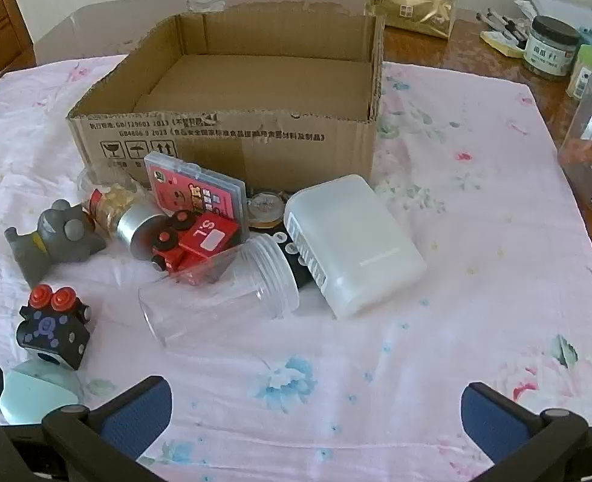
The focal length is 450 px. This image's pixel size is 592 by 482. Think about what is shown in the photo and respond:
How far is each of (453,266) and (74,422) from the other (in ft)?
0.96

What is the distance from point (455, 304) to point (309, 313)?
103 mm

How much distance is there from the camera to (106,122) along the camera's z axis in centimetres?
33.0

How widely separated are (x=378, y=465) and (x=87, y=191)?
33.1 centimetres

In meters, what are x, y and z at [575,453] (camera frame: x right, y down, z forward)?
(0.056, 0.042, 0.070)

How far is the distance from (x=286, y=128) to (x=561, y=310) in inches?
9.66

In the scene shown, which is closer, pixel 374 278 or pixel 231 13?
pixel 374 278

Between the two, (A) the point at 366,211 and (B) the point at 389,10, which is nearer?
(A) the point at 366,211

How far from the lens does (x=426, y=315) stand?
0.968 ft

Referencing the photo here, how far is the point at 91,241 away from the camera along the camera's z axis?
1.067 ft

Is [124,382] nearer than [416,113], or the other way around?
[124,382]

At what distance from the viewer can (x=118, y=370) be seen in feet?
0.89

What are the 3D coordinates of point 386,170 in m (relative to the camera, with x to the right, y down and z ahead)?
(0.080, -0.063, 0.391)

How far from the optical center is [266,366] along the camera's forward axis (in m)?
0.27

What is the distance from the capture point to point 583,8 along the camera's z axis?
43.74 inches

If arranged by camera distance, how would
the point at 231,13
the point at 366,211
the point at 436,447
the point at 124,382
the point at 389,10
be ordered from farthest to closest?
the point at 389,10 → the point at 231,13 → the point at 366,211 → the point at 124,382 → the point at 436,447

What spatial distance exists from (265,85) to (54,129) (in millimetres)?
245

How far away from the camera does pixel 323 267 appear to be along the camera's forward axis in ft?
0.91

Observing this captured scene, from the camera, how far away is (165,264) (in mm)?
307

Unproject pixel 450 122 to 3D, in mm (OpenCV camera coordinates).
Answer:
(161, -129, 447)

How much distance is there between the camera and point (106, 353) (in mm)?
277

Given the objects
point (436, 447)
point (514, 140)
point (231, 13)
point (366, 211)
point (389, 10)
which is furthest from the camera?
point (389, 10)

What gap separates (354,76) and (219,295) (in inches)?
12.32
